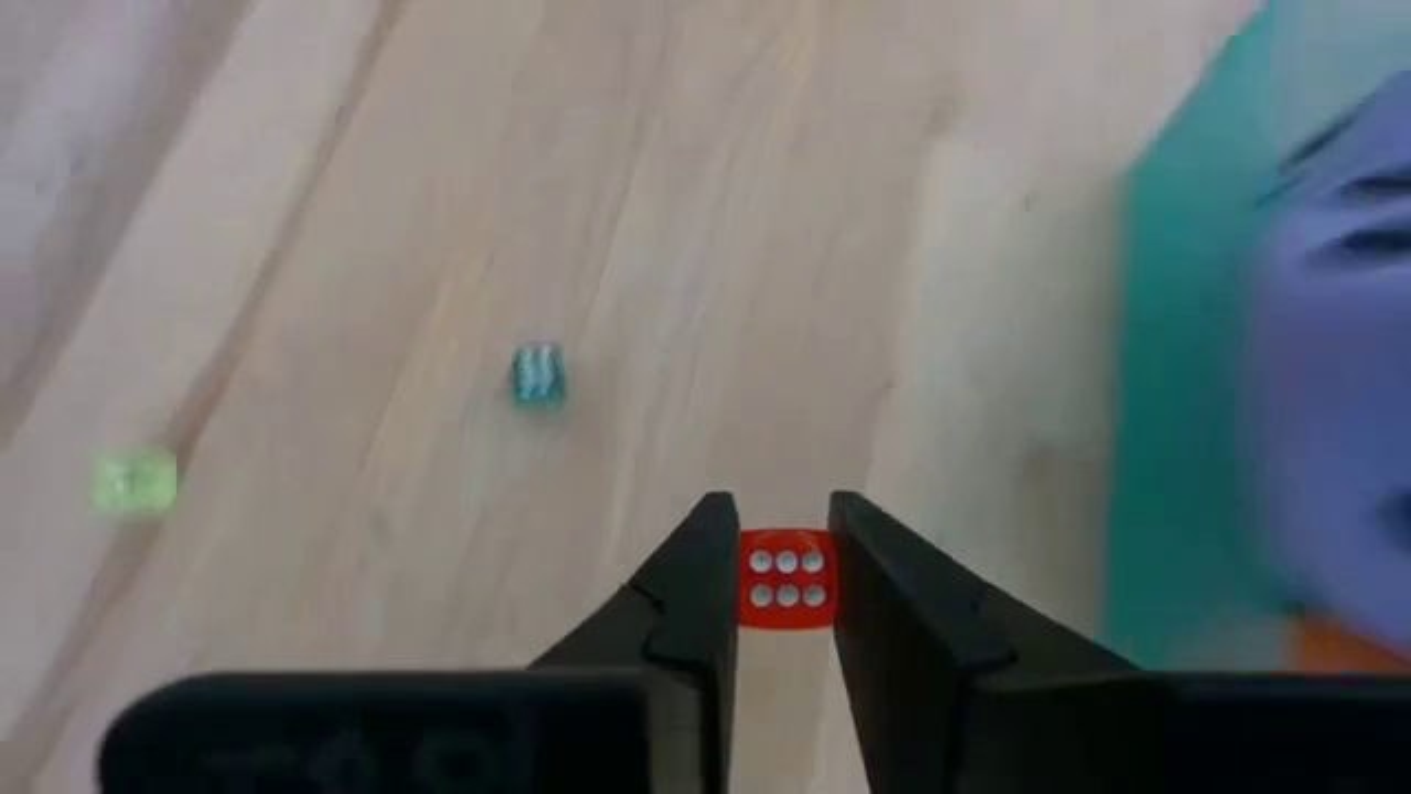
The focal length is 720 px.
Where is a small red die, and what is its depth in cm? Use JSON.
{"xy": [783, 578], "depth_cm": 9.9}
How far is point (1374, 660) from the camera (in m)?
0.14
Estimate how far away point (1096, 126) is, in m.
0.26
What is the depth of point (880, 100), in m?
0.25
